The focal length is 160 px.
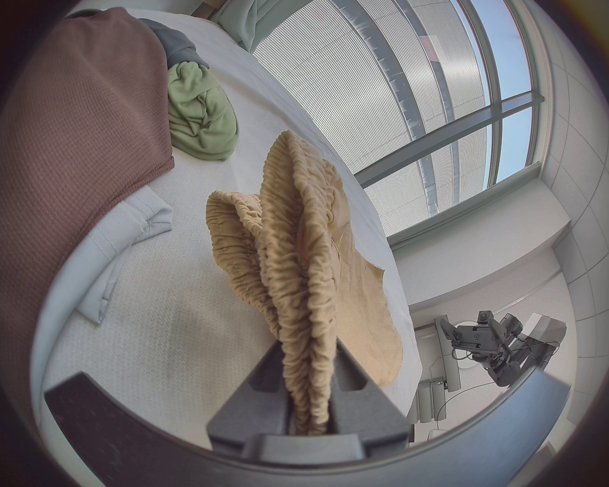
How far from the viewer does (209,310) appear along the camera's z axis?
3.82 inches

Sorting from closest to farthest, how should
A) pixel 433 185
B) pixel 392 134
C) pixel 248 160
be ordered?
pixel 248 160
pixel 392 134
pixel 433 185

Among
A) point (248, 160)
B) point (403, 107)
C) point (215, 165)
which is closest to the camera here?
point (215, 165)

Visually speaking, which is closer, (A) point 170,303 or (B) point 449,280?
(A) point 170,303

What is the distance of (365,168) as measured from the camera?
135.6 centimetres

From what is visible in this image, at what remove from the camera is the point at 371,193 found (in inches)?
58.10

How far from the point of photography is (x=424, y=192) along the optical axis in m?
1.441

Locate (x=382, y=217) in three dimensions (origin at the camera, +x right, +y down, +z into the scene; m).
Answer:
(0.872, -0.289, 1.731)

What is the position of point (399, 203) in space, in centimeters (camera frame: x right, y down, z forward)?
(100.5, -43.0, 156.4)

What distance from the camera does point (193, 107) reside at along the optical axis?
0.352ft

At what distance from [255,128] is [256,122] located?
26 mm

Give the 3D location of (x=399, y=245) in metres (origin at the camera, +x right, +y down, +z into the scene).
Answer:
(1.208, 0.028, 1.918)

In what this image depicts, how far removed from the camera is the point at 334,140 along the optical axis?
110.6cm

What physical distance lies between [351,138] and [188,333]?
139.8 cm

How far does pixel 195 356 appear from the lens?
7.6cm

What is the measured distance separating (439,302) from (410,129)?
208.7 centimetres

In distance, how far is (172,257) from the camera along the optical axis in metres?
0.090

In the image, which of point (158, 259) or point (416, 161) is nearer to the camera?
point (158, 259)

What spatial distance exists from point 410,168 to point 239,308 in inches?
65.76

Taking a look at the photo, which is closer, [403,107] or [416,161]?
[403,107]

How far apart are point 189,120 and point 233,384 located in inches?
8.66

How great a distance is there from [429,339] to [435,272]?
1.091 meters

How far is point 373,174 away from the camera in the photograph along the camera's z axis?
1311mm
